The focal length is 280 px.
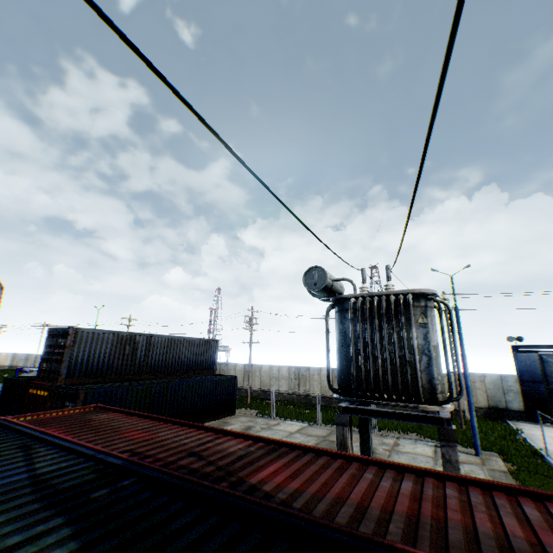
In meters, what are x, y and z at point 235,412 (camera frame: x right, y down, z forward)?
(-3.34, 11.06, 22.47)

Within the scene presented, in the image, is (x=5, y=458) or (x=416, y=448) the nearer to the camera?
(x=5, y=458)

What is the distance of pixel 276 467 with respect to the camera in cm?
488

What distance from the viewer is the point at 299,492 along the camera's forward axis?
402 centimetres

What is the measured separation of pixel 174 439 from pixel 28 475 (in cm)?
257

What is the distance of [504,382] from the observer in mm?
24016

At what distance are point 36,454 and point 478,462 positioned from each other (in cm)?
1742

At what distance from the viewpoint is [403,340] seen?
21.5ft

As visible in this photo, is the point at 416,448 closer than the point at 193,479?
No

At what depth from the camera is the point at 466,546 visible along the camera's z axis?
9.71 feet

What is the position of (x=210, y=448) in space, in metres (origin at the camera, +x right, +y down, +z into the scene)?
(-1.39, 3.61, 5.82)

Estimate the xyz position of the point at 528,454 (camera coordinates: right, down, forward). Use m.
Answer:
(13.13, 9.26, 14.41)

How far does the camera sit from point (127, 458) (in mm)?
4805

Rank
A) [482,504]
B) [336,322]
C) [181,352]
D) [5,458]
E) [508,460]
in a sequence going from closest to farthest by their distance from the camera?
[482,504] < [5,458] < [336,322] < [508,460] < [181,352]

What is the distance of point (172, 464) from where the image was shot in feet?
16.0

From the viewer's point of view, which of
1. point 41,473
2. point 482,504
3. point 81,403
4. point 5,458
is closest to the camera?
point 482,504

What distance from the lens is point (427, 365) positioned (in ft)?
21.9

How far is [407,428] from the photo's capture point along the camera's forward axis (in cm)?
1966

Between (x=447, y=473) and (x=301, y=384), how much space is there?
2626 centimetres

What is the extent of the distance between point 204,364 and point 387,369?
1988 cm

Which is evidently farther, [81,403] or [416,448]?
[416,448]

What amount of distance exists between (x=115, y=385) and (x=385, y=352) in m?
14.2

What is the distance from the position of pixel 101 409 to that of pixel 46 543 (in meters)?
7.52
